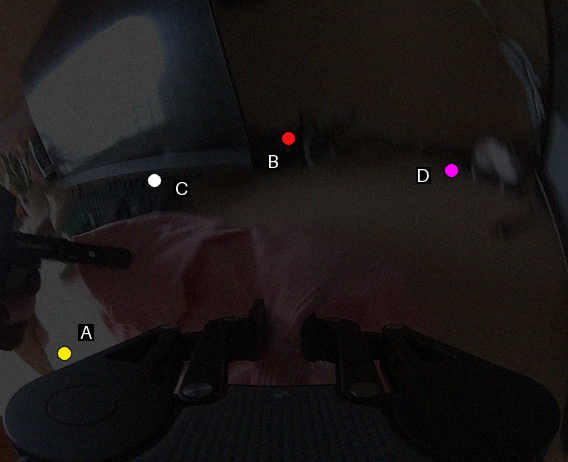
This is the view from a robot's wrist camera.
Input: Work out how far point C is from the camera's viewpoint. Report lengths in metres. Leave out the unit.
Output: 0.465
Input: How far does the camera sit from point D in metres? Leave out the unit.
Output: 0.349
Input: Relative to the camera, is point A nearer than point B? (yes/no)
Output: yes
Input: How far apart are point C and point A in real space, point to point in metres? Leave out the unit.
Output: 0.331
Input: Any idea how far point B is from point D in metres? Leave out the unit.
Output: 0.262
